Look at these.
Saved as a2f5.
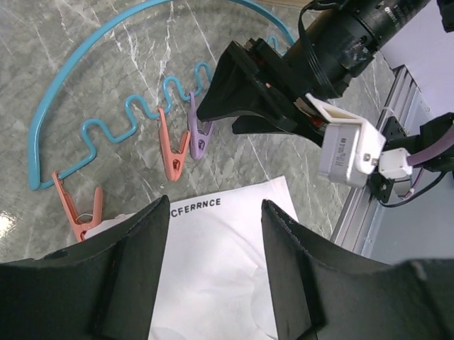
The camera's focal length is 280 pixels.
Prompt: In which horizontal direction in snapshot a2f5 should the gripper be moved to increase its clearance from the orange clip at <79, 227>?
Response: right

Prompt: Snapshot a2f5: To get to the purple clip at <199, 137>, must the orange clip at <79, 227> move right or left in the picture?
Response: right

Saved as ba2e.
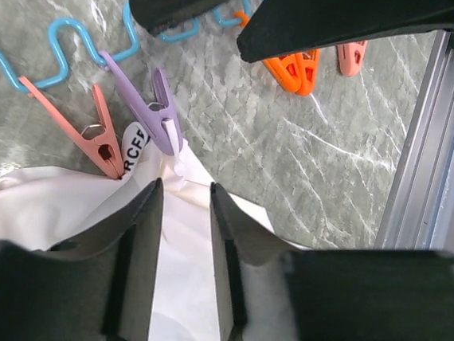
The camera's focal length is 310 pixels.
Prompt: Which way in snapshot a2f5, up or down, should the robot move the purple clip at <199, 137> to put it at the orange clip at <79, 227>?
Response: down

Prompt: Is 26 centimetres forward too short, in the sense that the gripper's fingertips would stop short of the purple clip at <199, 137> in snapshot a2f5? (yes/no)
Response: no

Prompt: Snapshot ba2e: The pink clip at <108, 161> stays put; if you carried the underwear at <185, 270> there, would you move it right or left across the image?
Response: left

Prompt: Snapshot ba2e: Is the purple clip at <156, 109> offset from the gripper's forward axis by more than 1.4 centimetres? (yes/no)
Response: yes

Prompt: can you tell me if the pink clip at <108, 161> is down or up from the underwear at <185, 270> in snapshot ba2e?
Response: up

